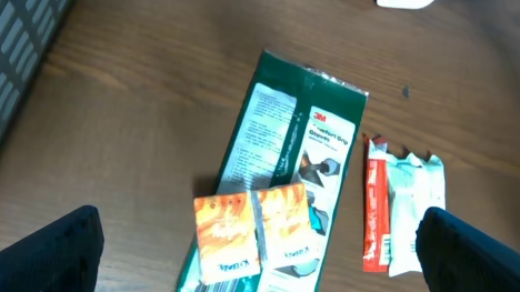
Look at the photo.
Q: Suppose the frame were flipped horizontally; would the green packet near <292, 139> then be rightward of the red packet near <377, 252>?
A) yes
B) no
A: A
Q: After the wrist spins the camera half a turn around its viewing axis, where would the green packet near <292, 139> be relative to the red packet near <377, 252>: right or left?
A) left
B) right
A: B
